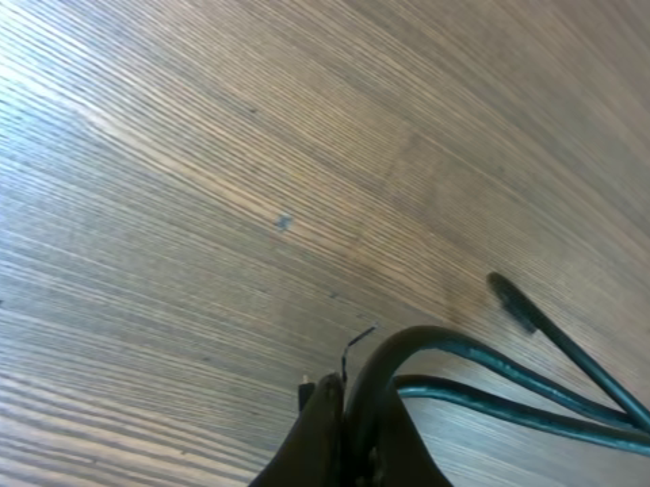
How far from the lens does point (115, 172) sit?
0.754 feet

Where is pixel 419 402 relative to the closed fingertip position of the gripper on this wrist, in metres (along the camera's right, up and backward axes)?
(0.061, -0.079, -0.212)

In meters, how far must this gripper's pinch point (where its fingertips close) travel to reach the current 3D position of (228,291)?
0.17

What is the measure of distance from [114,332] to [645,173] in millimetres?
431

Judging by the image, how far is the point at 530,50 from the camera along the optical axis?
0.31 m

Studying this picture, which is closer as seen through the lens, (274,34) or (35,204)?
(35,204)

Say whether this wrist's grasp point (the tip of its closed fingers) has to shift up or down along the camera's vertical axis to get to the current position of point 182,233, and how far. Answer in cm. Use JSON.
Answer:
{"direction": "up", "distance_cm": 3.9}

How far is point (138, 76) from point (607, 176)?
35.6cm

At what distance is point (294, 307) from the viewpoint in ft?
0.88

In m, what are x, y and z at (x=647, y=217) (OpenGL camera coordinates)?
(0.294, 0.024, -0.376)

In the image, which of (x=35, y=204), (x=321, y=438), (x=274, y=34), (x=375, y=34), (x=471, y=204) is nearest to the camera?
(x=321, y=438)

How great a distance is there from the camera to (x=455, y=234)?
11.98 inches

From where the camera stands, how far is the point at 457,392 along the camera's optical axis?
27.9 centimetres

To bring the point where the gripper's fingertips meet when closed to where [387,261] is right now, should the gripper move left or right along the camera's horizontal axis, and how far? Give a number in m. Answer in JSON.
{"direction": "right", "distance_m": 0.036}

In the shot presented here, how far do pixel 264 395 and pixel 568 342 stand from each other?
24.1cm

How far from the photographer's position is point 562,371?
35.5 cm

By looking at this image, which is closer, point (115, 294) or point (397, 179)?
point (115, 294)

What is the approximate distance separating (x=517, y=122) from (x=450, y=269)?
122mm

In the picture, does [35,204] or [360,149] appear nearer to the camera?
[35,204]

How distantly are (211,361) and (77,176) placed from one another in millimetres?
120

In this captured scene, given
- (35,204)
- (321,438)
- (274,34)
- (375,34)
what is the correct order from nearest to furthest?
(321,438)
(35,204)
(274,34)
(375,34)

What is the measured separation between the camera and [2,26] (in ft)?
0.69

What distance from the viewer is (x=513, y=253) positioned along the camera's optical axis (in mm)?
325

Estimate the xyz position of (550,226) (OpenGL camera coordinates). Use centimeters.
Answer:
(17.9, 1.3, -33.5)

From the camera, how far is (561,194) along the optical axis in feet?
1.10

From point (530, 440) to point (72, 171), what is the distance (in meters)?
0.38

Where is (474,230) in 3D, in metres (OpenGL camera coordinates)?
(0.108, 0.009, -0.310)
